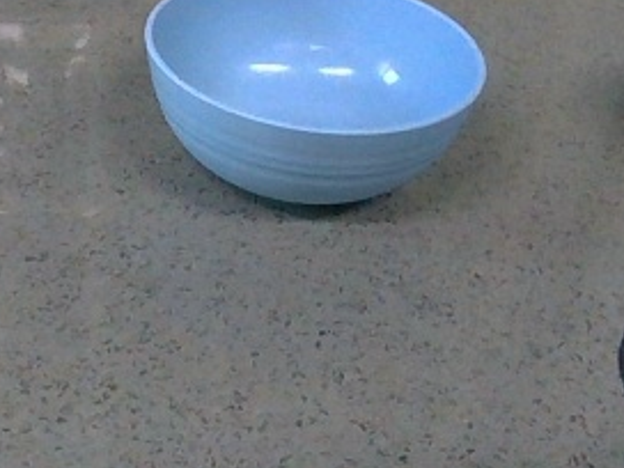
Pixel [595, 111] and pixel [432, 205]: which of them is farther from the lens?
A) pixel [595, 111] B) pixel [432, 205]
A)

Tell me the distance from the viewpoint to pixel [287, 1].
A) 43cm B) 77cm C) 138cm
A)

Work out which of pixel [542, 407] and pixel [205, 42] is closer to the camera.
A) pixel [205, 42] B) pixel [542, 407]
B)

the depth at pixel [21, 251]?
A) 33cm B) 19cm
A)

How far into the scene is pixel [198, 347], counting from the camera?
A) 30cm B) 50cm C) 18cm
A)

Roughly how far is pixel [595, 111] from pixel [432, 205] in the actual scene?
A) 13cm B) 52cm C) 26cm D) 105cm
A)

